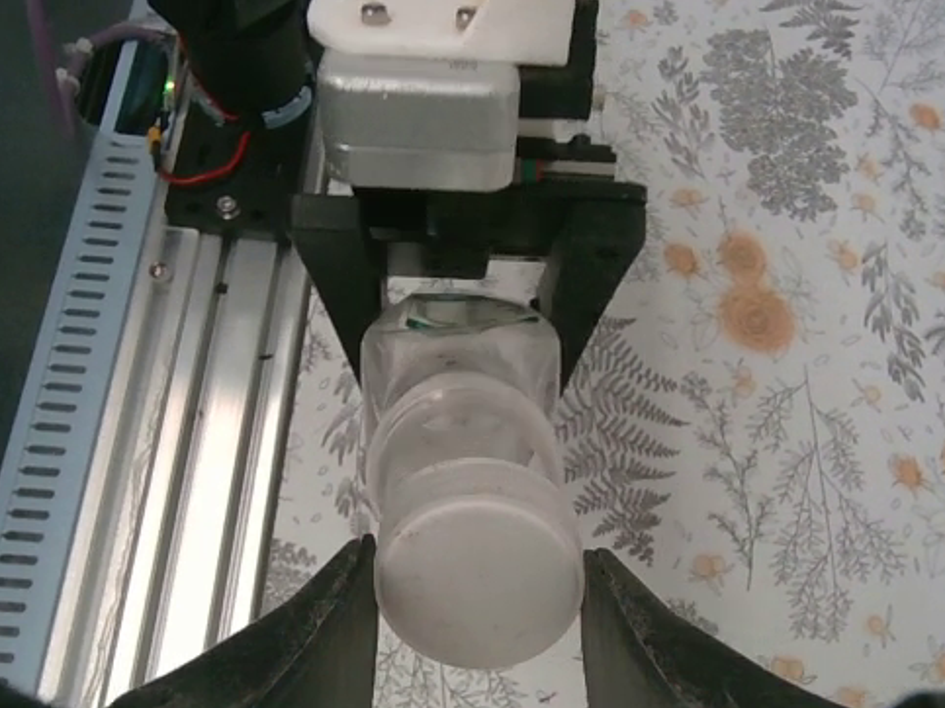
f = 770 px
Input: I need the distance from the fingertips to the small round whitish plastic cap.
a: 2.5 centimeters
b: 1.3 centimeters
Output: b
